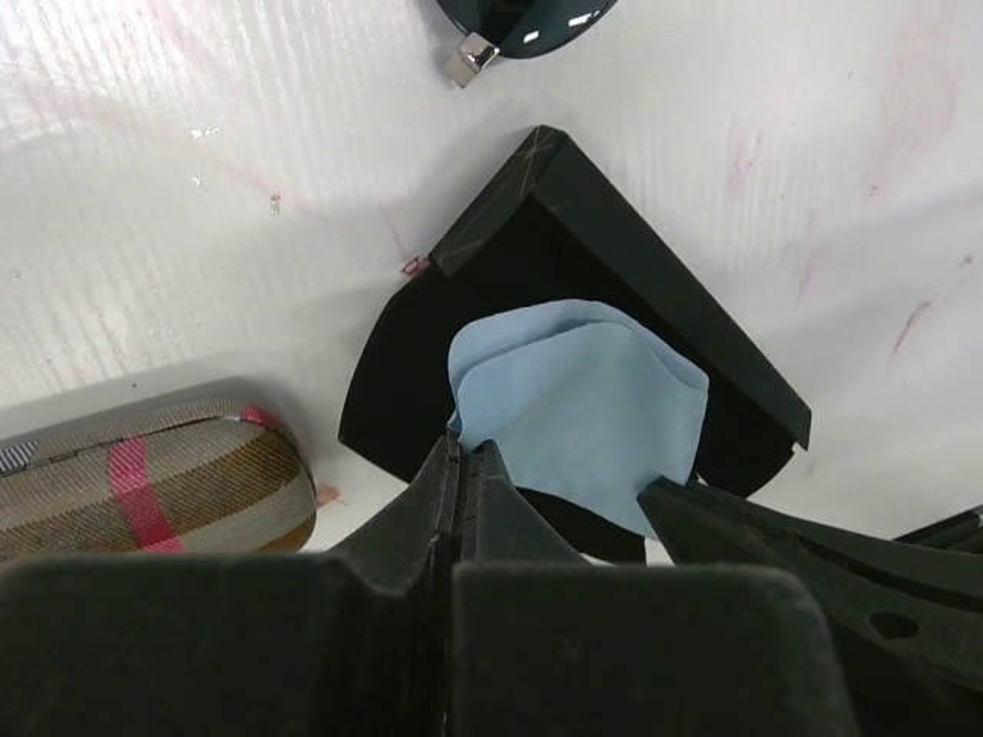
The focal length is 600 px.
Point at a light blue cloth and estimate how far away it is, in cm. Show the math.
Location: (592, 407)
Edge pixels: (538, 489), (612, 307)
Apparent size = √((612 - 538)² + (489 - 307)²) = 196 px
Actual size ≈ 5.7 cm
Distance from the camera = focal length × actual size / apparent size = 600 × 5.7 / 196 = 17.4 cm
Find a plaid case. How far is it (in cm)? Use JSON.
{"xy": [200, 476], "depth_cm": 16.5}
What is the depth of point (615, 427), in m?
0.18
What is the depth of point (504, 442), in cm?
15.6
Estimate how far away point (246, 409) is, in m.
0.18
